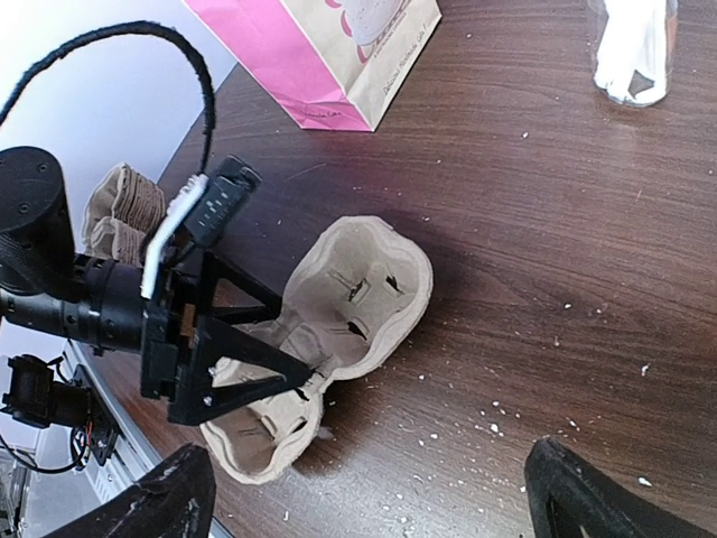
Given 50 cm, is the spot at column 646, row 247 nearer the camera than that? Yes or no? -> Yes
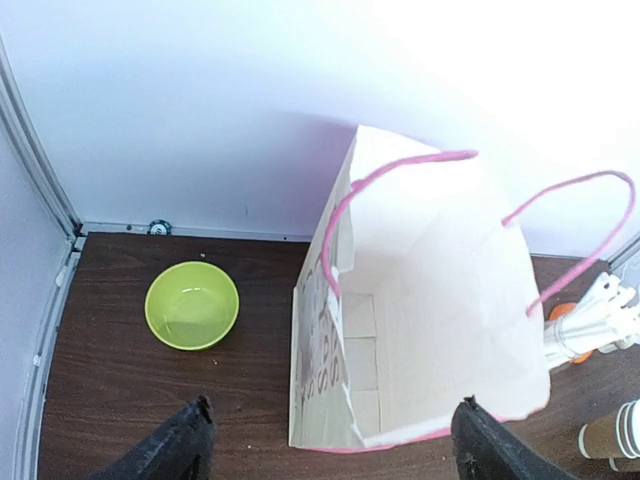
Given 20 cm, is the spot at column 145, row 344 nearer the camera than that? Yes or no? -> No
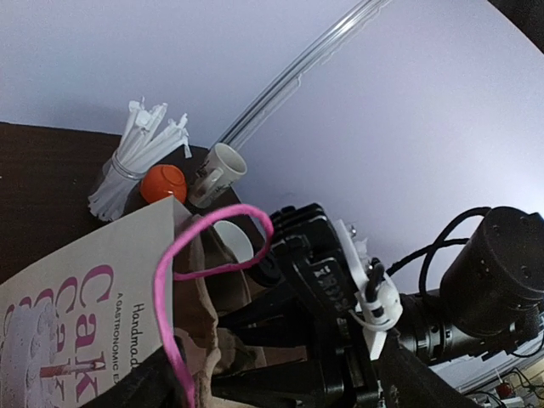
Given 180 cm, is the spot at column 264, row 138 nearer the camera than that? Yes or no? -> Yes
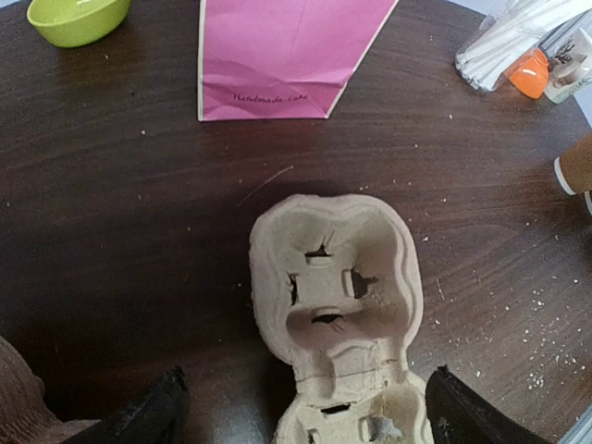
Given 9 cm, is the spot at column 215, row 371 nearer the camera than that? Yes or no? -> No
